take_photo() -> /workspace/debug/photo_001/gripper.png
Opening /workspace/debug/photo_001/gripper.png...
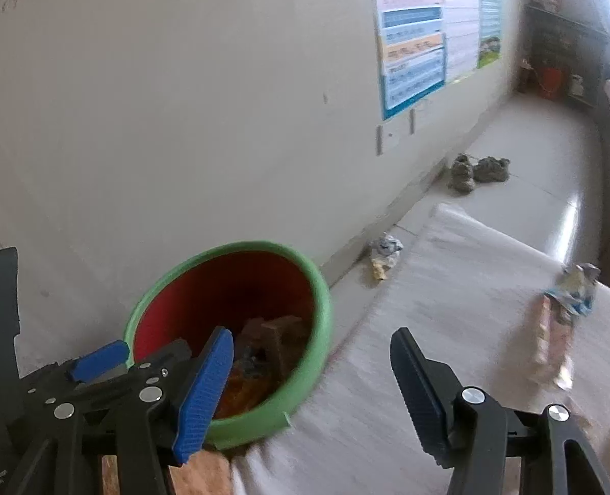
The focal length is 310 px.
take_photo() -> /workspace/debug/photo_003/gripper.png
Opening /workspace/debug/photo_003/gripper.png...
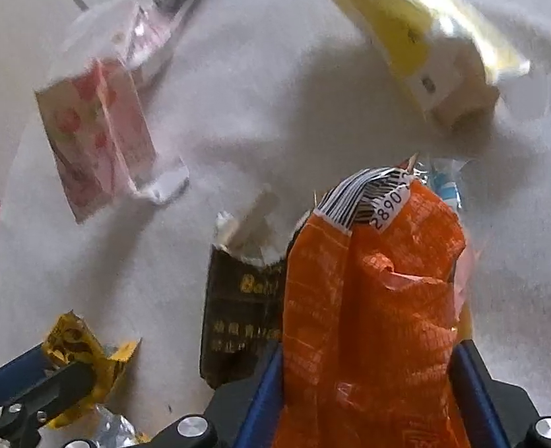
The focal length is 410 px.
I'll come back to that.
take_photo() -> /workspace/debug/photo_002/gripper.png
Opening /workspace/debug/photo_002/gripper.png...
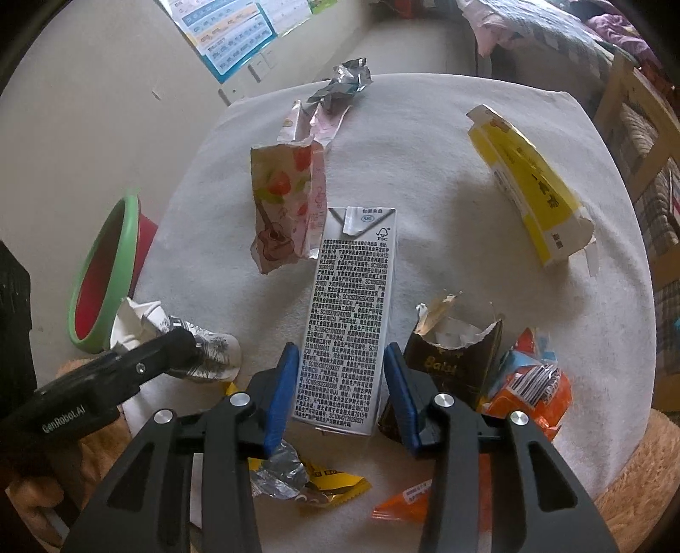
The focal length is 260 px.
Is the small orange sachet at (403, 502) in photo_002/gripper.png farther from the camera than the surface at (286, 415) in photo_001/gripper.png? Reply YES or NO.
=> NO
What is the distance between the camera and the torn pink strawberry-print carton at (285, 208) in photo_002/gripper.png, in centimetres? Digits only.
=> 13.1
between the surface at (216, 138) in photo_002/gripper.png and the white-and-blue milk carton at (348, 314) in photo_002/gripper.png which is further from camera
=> surface at (216, 138) in photo_002/gripper.png
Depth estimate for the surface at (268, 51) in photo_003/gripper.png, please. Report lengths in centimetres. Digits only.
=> 23.7
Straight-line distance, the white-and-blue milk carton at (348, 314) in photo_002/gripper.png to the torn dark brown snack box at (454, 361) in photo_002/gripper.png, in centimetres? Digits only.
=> 6.2
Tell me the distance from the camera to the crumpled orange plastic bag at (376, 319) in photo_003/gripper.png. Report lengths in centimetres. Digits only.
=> 10.2
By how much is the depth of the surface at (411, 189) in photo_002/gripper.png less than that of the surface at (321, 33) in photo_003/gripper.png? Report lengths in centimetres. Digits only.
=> 3.7
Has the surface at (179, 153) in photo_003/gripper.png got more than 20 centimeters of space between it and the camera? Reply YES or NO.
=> YES
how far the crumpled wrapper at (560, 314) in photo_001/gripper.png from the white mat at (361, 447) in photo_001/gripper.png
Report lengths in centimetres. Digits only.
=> 25.1
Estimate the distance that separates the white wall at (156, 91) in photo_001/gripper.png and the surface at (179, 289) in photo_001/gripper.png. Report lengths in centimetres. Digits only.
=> 27.0
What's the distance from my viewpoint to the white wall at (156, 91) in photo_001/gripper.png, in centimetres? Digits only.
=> 34.3
